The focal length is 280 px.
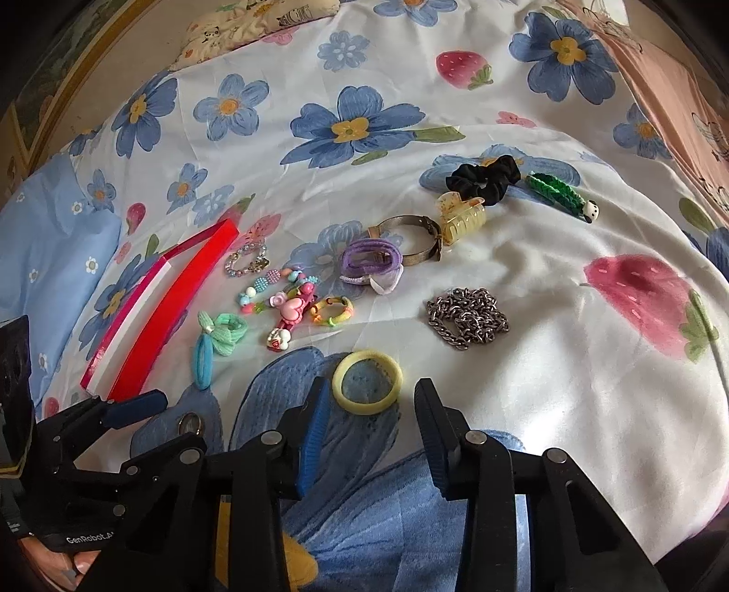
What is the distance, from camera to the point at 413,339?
0.160 meters

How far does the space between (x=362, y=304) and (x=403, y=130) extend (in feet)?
1.273

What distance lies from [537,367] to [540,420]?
0.026 metres

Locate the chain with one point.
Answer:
[466, 317]

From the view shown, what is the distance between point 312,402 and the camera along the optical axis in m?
0.099

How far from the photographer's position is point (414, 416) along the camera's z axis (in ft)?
0.405

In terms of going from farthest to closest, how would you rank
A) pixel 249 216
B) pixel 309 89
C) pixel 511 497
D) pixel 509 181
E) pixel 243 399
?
1. pixel 309 89
2. pixel 249 216
3. pixel 509 181
4. pixel 243 399
5. pixel 511 497

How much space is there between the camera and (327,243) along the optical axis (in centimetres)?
25.6

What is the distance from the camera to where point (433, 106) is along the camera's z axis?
0.424 metres

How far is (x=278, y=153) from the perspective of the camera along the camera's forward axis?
1.629 feet

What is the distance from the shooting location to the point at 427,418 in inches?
3.68

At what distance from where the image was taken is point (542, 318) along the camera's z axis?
132 mm

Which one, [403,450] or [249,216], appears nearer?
[403,450]

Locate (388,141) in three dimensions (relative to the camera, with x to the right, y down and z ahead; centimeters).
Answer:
(3.1, -27.9, 39.8)

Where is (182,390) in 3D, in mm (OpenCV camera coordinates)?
(-148, 62, 179)

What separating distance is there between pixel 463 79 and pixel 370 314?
0.558m

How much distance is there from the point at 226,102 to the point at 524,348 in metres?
0.694

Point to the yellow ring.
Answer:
[367, 381]

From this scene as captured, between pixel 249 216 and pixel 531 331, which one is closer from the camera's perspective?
pixel 531 331
